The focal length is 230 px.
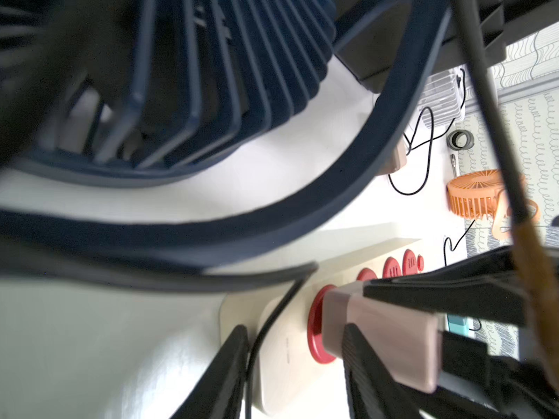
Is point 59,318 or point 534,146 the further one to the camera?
point 534,146

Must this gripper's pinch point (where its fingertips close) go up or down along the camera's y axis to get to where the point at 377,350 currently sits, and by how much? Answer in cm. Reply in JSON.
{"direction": "down", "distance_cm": 2.3}

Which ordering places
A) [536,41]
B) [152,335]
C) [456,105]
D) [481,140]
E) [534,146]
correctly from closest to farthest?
[152,335] < [456,105] < [536,41] < [534,146] < [481,140]

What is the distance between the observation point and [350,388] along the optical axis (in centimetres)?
8.5

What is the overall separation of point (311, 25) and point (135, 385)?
0.420ft

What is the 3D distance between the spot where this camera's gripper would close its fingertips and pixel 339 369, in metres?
0.09

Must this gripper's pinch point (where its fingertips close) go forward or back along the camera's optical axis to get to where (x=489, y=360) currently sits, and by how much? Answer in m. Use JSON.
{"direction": "forward", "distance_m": 0.021}

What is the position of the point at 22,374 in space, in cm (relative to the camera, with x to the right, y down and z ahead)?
(-7.0, 4.2, 7.1)

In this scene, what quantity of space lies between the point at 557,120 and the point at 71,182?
0.87m

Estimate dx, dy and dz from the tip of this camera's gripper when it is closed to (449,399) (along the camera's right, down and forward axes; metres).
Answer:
(0.078, 0.041, 0.017)

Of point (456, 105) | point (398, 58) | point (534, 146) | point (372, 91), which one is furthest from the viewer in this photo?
point (534, 146)

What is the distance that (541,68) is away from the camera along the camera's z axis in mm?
492

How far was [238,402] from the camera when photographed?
3.31 inches

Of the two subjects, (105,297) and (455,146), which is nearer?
(105,297)

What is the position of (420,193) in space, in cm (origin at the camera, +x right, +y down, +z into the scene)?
(21.6, -2.3, 34.3)

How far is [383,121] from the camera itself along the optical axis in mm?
63

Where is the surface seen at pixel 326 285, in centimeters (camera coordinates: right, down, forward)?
(2.8, 4.3, 13.9)

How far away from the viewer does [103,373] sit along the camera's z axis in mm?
82

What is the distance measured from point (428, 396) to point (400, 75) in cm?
14.1

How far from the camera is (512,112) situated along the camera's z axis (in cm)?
57.1

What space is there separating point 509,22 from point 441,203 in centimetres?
36.2

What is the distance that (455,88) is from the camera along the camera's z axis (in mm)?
293

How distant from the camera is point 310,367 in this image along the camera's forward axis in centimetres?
13.5

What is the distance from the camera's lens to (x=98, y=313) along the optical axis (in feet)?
0.27

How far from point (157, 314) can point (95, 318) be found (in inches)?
0.72

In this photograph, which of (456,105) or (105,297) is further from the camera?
(456,105)
